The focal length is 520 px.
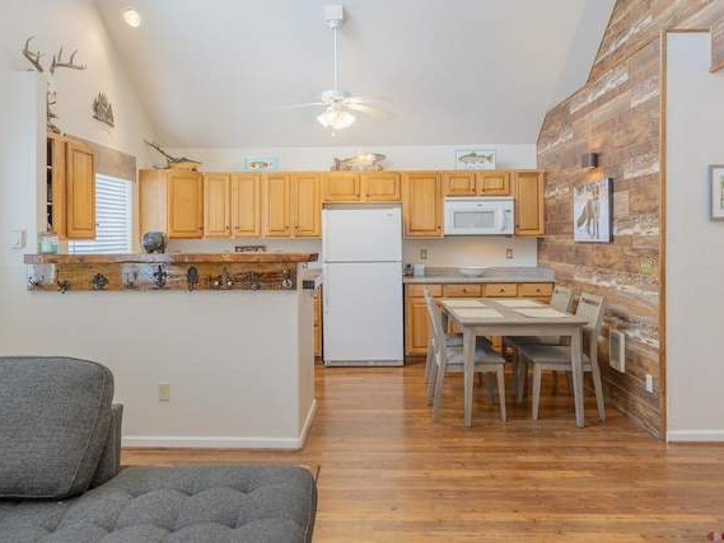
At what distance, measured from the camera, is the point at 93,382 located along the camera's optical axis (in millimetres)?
1761

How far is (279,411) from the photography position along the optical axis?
3.22 meters

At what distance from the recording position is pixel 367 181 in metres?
5.83

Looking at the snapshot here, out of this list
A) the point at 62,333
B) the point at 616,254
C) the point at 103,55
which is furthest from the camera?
the point at 103,55

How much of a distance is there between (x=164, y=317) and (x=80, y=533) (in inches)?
75.3

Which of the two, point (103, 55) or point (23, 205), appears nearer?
point (23, 205)

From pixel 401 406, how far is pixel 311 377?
800 mm

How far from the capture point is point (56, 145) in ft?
11.3

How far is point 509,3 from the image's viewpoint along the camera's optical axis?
454 cm

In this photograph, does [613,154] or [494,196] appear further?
[494,196]

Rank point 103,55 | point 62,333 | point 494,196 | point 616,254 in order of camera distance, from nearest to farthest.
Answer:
point 62,333 → point 616,254 → point 103,55 → point 494,196

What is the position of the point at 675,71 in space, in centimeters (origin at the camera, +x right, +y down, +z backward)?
(196, -125, -333)

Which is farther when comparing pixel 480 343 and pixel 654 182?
pixel 480 343

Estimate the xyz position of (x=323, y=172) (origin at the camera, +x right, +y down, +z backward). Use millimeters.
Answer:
(-427, -1104, -5829)

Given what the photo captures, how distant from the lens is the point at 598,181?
426cm

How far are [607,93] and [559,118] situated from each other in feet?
3.98

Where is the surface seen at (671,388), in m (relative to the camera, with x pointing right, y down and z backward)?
(1.96, 0.74, -3.37)

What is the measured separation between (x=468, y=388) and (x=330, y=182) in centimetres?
303

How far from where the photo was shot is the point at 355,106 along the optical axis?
432cm

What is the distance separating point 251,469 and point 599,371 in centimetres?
327

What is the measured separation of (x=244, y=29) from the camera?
479cm

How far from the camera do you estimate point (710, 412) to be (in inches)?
132

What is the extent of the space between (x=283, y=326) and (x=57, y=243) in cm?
156
